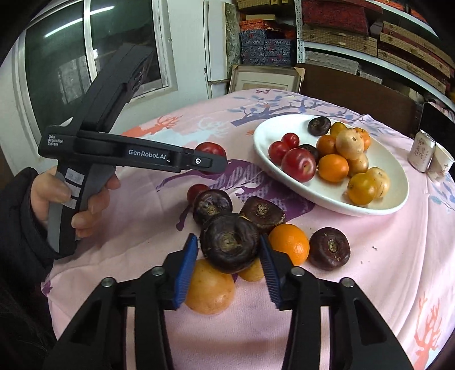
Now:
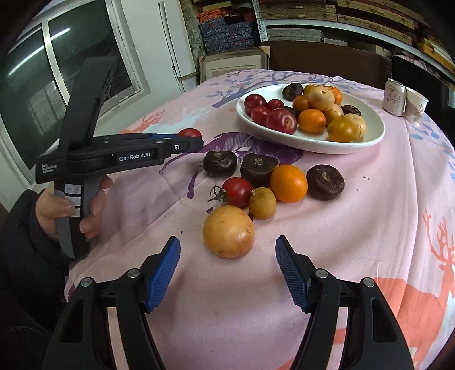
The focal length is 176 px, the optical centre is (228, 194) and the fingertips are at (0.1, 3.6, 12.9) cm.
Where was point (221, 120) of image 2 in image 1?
[236, 143]
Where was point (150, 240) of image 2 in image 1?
[128, 264]
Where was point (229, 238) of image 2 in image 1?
[203, 300]
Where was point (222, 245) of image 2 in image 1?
[195, 303]
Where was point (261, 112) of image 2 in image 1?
[279, 148]
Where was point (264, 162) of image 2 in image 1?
[267, 212]
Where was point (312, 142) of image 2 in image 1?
[327, 200]
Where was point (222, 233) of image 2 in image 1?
[198, 293]
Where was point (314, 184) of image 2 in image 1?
[316, 252]
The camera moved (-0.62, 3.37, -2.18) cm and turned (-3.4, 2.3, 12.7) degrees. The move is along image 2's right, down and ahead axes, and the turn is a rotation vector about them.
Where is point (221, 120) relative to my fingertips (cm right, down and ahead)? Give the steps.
Same point in image 1: (236, 143)
Lens distortion: too large to triangulate
Depth by eye ≈ 31.3 cm
Right of the camera ≈ -1.4 cm
Down from the camera ≈ -13.9 cm
From the fingertips = (right, down, depth) - fingertips = (-1.4, -13.9, 31.3) - (0.1, 3.6, 12.9) = (-1.5, -17.5, 18.4) cm
Between the fingers? no
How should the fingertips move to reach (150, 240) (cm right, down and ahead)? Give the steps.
Same point in image 1: (128, 264)
Lens distortion: too large to triangulate
Depth by eye ≈ 16.5 cm
Right of the camera ≈ -8.2 cm
Down from the camera ≈ 4.8 cm
From the fingertips = (right, down, depth) - fingertips = (-8.2, 4.8, 16.5) - (0.1, 3.6, 12.9) = (-8.3, 1.2, 3.6) cm
Between the fingers? no
